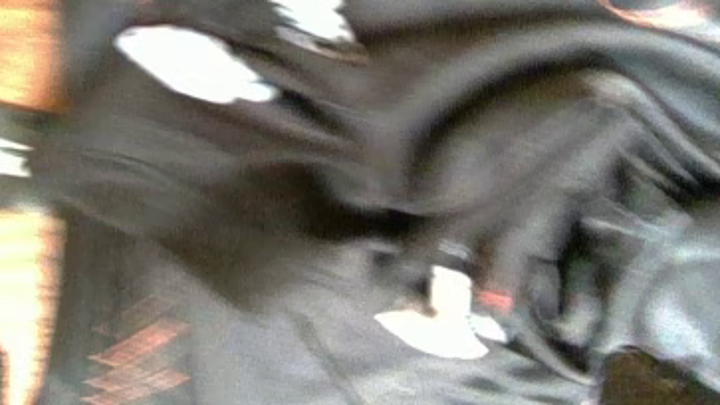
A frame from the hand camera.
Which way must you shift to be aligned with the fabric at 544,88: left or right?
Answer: right
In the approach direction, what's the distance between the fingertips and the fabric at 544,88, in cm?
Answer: 9.2 cm
